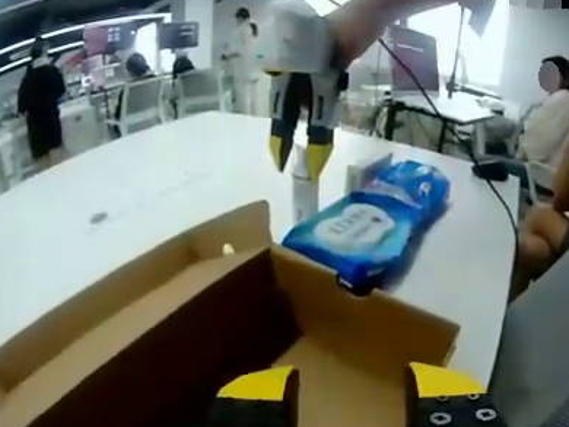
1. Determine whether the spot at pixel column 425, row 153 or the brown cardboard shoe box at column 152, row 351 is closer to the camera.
brown cardboard shoe box at column 152, row 351
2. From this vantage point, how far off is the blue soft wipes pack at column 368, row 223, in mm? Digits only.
360
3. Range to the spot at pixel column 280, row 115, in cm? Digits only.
35.5
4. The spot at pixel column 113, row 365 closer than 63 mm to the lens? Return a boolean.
false
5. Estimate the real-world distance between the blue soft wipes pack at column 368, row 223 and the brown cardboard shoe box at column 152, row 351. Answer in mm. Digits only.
277
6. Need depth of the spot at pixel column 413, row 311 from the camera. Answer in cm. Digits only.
17.2
